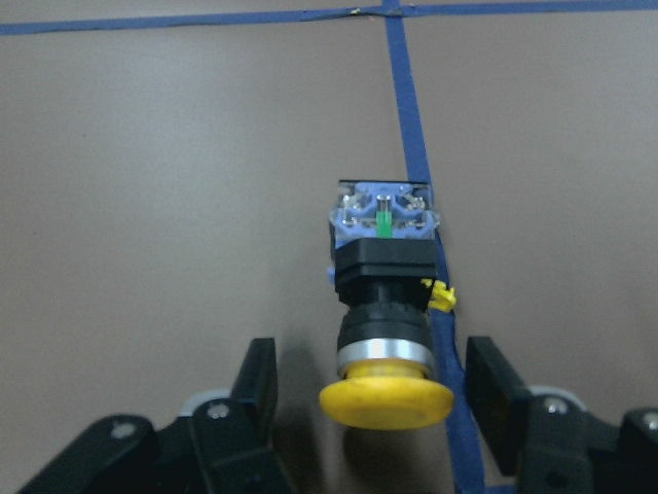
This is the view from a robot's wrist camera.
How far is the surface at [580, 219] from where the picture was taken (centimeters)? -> 19.5 cm.
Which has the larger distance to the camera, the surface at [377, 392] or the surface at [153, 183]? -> The surface at [153, 183].
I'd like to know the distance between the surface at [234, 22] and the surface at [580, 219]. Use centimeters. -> 20.3 cm.
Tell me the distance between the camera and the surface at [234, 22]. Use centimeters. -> 26.3 cm.
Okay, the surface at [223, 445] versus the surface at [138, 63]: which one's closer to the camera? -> The surface at [223, 445].
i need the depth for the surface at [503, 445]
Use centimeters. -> 11.8 cm.
